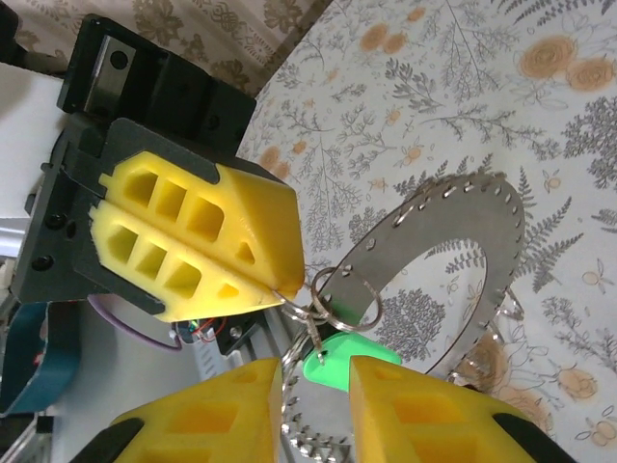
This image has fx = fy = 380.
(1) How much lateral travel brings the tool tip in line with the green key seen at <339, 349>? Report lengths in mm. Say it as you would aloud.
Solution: Right by eight millimetres
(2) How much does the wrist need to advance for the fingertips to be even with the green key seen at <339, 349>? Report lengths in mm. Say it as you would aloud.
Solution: Twenty-three millimetres
